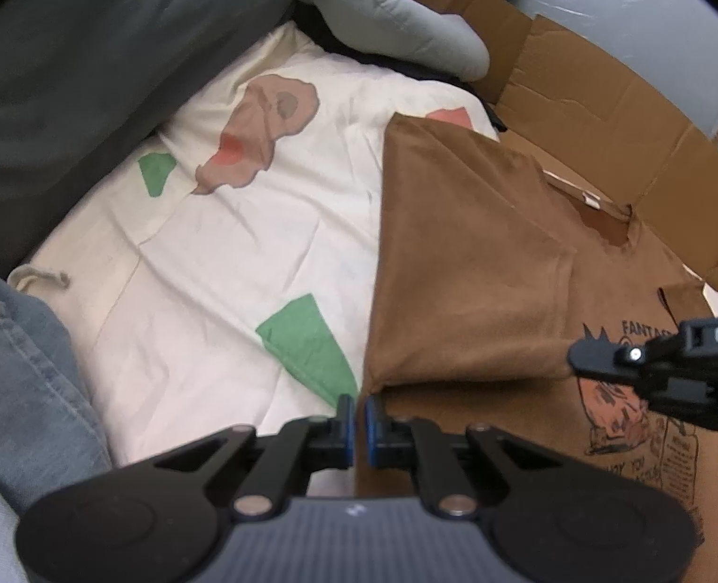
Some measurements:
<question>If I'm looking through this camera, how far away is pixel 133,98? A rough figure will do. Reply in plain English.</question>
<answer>The depth is 8 in.</answer>
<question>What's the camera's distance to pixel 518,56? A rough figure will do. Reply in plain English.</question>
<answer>Maybe 16 in.</answer>
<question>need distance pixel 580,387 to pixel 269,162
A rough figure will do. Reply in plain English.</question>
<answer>It's about 11 in.</answer>
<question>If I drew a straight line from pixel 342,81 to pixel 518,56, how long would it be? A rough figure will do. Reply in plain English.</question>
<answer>Best guess: 13 in.</answer>
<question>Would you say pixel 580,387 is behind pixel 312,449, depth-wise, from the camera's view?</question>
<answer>Yep.</answer>
